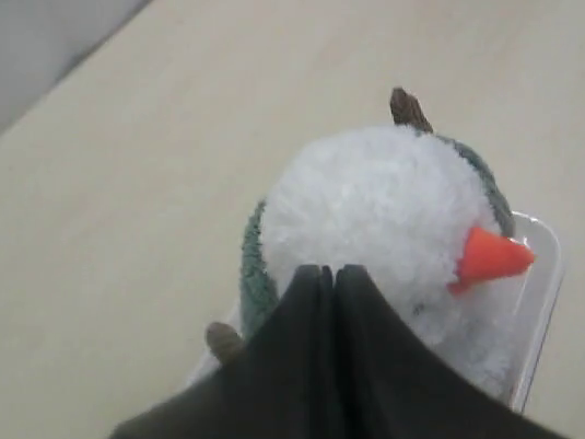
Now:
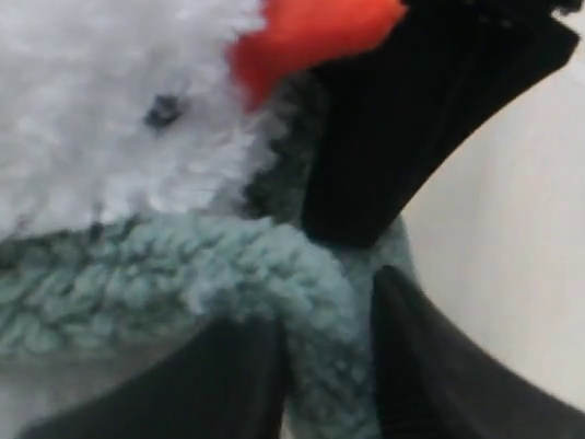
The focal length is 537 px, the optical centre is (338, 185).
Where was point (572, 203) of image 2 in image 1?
out of view
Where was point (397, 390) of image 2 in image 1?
on the gripper
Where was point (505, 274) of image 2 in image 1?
out of view
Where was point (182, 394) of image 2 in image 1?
on the gripper
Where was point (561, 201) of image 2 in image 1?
out of view
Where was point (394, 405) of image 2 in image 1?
on the gripper
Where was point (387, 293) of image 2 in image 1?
on the gripper
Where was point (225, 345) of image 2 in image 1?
on the gripper
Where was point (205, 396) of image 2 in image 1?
on the gripper
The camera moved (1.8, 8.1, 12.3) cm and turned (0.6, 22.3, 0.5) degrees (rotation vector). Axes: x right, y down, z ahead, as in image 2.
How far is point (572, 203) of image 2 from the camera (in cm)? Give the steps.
Match in image 1: out of view, so can't triangulate
Depth ≈ 28.1 cm
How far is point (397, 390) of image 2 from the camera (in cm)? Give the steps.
Match in image 1: it moves with the camera, so can't triangulate
Depth ≈ 9.5 cm
